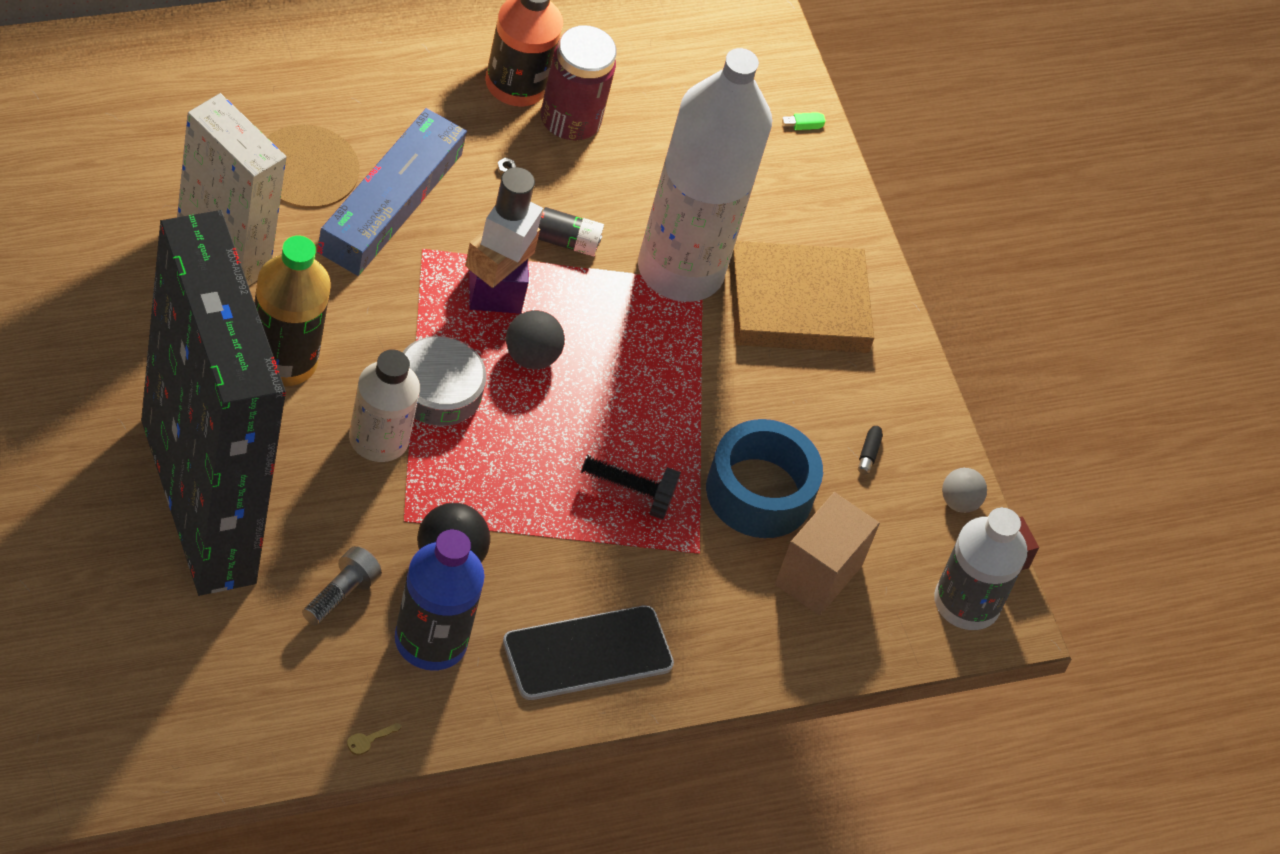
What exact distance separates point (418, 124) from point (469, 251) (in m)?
0.191

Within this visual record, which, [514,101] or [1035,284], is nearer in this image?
[514,101]

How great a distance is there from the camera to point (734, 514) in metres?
3.288

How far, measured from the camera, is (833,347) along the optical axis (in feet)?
11.287

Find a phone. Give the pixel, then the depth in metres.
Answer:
(587, 652), 3.191 metres

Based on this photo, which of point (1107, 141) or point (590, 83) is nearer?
point (590, 83)

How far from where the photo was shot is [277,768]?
307.8 cm

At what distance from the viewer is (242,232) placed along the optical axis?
3295 millimetres

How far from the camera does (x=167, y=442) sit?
10.385 feet

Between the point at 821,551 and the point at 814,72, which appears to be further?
the point at 814,72

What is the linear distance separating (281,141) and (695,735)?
29.44 inches

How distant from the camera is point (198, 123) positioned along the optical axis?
3247 mm

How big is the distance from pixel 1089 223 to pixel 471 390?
1.659 metres

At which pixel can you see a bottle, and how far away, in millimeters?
(706,182), 3299 millimeters

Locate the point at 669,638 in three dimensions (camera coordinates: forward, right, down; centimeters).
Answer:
(322.4, 2.7, 19.4)

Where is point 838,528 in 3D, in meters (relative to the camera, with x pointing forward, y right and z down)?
(3.234, 0.182, 0.093)

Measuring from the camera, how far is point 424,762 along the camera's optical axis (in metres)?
3.107

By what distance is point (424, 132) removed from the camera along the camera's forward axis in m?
3.465

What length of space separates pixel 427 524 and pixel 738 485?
0.300 m
